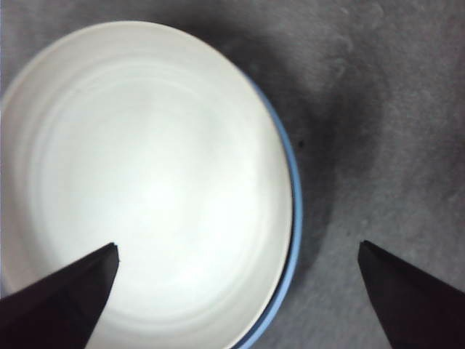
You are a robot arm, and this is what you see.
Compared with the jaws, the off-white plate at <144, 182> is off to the left.
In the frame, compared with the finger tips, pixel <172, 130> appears higher.
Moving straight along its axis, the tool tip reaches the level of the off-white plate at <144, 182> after 10 cm.
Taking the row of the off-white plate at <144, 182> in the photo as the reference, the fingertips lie below it.
